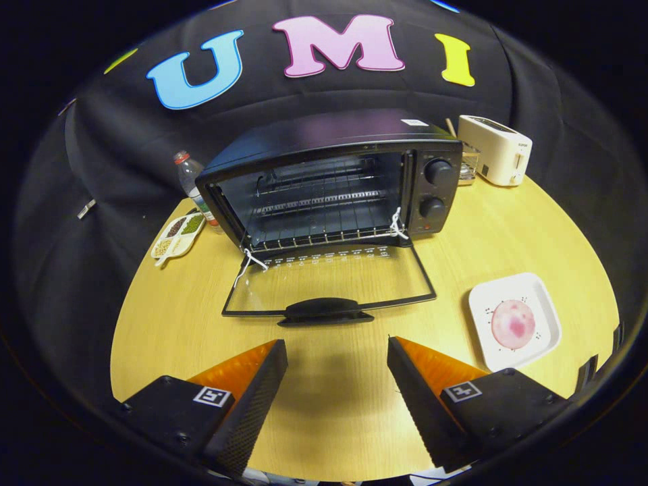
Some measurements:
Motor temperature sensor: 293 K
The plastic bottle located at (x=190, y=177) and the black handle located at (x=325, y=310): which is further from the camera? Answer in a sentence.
It's the plastic bottle.
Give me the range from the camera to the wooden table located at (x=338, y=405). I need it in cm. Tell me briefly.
19.7 centimetres from the camera.
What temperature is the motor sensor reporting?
293 K
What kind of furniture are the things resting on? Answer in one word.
Table
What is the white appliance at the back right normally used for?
It is normally used for toasting slices of bread.
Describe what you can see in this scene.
A black countertop oven with its glass door open stands in front of dark cloth, with large colourful letters above it. Around it are a white appliance, a bottle with a red cap, and white dishes holding other items. The two jaws of a gripper reach in from the bottom of the view.
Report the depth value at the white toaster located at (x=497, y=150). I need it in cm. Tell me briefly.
Estimated at 33.6 centimetres.
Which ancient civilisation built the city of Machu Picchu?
The Inca
